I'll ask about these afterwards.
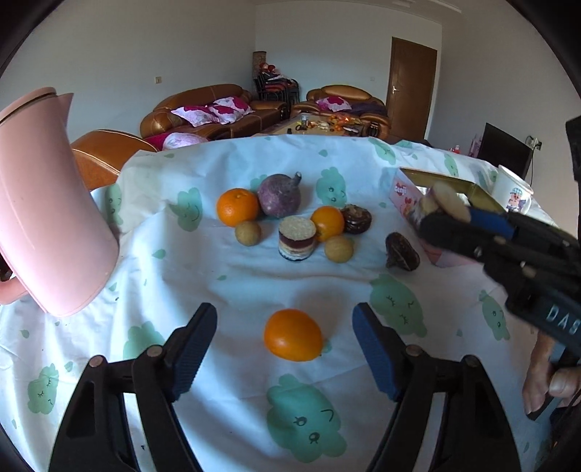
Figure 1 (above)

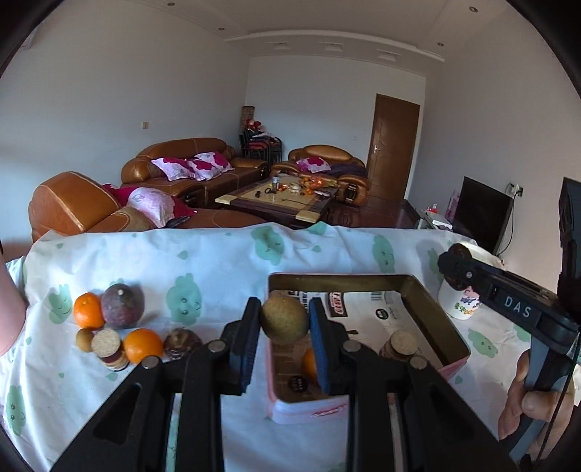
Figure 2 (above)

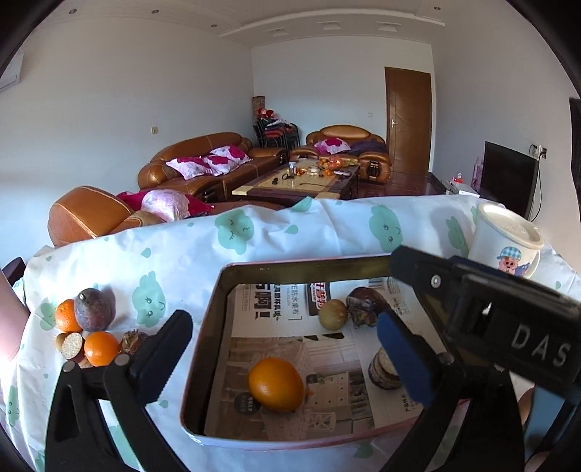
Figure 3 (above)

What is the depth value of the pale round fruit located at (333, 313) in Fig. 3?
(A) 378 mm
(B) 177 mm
(B) 177 mm
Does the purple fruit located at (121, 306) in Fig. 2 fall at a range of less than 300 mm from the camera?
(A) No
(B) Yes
(B) Yes
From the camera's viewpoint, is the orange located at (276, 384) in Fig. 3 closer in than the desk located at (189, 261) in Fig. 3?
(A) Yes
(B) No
(A) Yes
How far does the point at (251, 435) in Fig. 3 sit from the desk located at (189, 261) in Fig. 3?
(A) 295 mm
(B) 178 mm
(B) 178 mm
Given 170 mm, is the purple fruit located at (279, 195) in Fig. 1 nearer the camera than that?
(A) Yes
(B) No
(B) No
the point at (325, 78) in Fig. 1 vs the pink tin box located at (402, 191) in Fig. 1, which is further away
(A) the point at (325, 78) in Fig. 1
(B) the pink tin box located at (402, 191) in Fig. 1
(A) the point at (325, 78) in Fig. 1
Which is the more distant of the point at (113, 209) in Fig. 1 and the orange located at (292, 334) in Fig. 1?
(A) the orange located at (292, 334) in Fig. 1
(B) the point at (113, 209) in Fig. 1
(B) the point at (113, 209) in Fig. 1
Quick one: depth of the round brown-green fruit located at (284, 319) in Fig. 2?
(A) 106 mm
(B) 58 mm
(A) 106 mm
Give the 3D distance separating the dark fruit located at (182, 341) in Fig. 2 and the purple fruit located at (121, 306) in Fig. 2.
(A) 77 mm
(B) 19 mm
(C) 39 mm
(A) 77 mm
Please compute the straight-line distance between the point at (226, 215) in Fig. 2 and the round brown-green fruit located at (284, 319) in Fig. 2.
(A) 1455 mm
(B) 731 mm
(A) 1455 mm
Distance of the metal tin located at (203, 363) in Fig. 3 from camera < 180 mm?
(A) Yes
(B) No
(A) Yes
